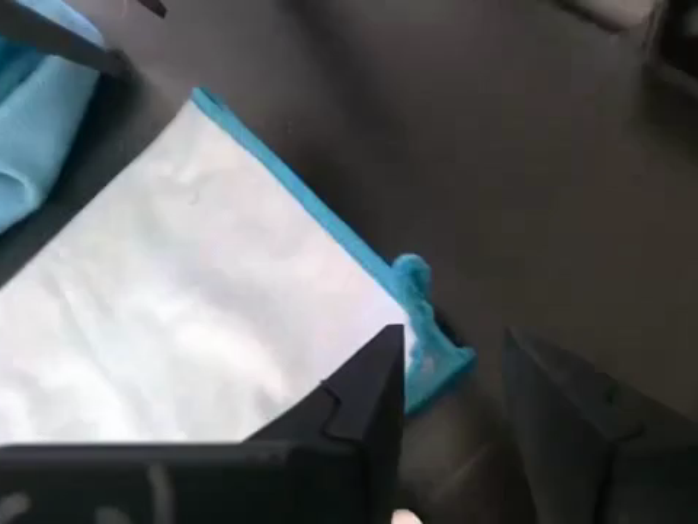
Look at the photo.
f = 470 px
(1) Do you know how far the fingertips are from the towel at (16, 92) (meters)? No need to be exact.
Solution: 0.25
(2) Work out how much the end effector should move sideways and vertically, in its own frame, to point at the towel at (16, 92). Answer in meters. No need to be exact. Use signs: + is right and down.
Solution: [-0.20, -0.06]
